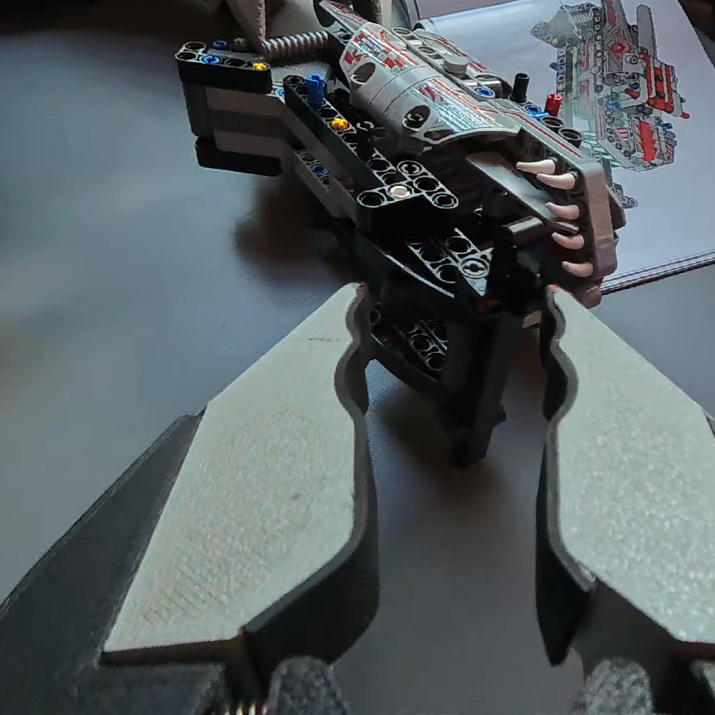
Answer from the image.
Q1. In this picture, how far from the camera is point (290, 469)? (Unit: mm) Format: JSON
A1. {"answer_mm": 87}

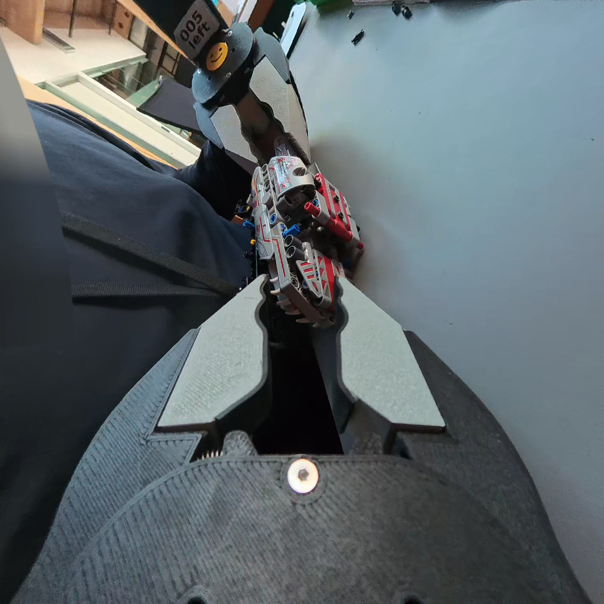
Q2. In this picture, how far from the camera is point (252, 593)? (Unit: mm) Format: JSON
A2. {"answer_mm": 37}

